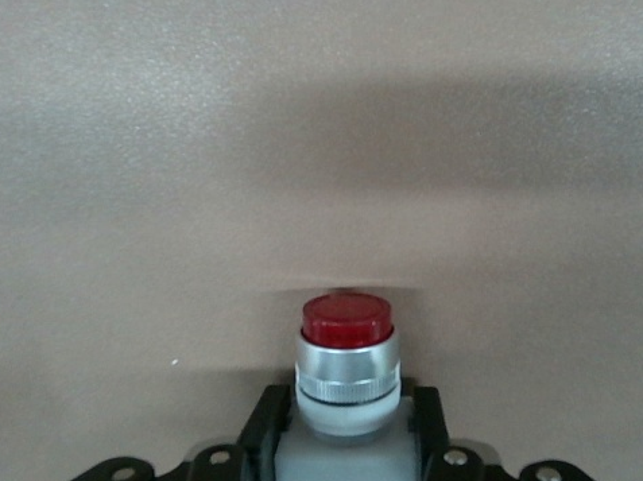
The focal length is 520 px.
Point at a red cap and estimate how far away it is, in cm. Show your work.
Pixel: (341, 319)
Edges: (303, 320), (391, 320)
Size in the image = 391 - 303 = 88 px
True size ≈ 2.2 cm
Depth = focal length * true size / size in the image = 520 * 2.2 / 88 = 13.0 cm
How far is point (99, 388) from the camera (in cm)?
15.8
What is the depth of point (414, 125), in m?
0.14
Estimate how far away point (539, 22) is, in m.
0.14
